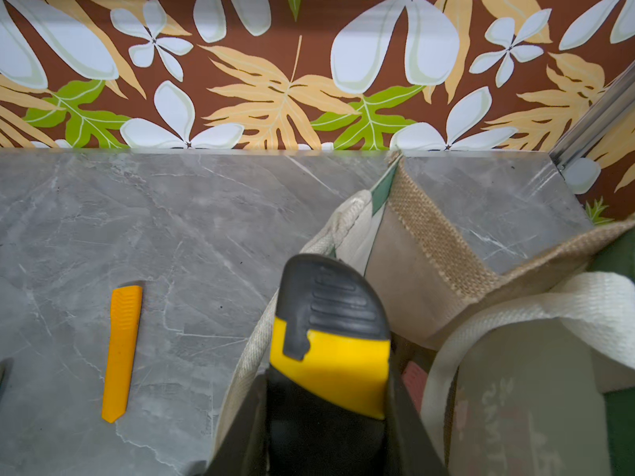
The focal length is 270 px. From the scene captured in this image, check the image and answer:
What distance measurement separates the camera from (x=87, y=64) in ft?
1.26

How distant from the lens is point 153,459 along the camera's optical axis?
0.26 m

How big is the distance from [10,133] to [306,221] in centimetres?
57.0

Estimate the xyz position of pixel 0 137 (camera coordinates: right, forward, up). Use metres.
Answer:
(-0.589, 0.474, 0.174)

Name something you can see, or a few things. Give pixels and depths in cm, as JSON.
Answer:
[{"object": "yellow-and-black art knife", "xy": [331, 330], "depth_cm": 7.9}]

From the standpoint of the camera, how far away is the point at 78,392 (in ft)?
0.94

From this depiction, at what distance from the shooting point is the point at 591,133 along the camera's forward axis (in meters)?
0.49

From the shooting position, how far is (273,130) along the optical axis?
1.605 feet

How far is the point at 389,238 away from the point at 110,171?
49.0 cm

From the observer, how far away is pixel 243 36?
364 mm

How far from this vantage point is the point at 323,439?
0.243 feet

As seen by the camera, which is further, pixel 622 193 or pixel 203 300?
pixel 622 193

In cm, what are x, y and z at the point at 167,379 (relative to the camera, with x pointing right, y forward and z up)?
(-17.1, 29.9, -15.0)

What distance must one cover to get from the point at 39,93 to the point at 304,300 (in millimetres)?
604

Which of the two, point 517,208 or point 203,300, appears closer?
point 203,300

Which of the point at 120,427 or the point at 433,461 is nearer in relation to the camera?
the point at 433,461

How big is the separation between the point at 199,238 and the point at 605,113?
68.5 cm

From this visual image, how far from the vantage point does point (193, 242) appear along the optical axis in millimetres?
388
